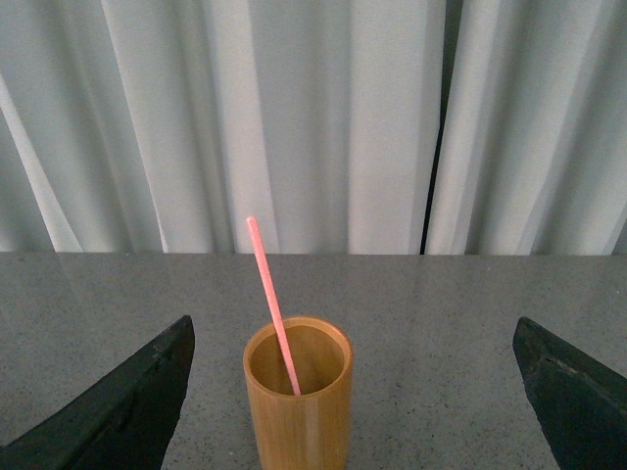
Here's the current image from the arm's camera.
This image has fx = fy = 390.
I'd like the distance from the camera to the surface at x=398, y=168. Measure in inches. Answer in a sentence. Looking through the camera, the surface at x=398, y=168 is about 22.6 inches away.
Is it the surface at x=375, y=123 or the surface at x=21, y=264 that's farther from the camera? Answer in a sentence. Of the surface at x=375, y=123 and the surface at x=21, y=264, the one farther from the camera is the surface at x=21, y=264.
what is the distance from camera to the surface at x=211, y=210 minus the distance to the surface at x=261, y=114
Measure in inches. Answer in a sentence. The additional distance from the camera to the surface at x=211, y=210, beyond the surface at x=261, y=114, is 5.2 inches.
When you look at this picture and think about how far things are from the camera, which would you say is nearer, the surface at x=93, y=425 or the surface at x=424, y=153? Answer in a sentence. Comparing how far the surface at x=93, y=425 and the surface at x=424, y=153 are from the camera, the nearer is the surface at x=93, y=425.
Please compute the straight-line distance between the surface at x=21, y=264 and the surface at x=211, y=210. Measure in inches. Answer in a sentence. The surface at x=21, y=264 and the surface at x=211, y=210 sit about 12.8 inches from each other.
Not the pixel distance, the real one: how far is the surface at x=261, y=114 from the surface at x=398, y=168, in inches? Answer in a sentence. The estimated distance from the surface at x=398, y=168 to the surface at x=261, y=114 is 8.3 inches.
